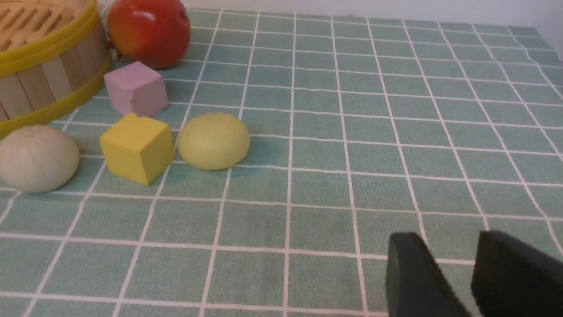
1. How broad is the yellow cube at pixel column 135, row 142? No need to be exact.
It's about 54 mm across.
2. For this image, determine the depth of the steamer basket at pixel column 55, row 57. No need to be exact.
Maybe 331 mm.
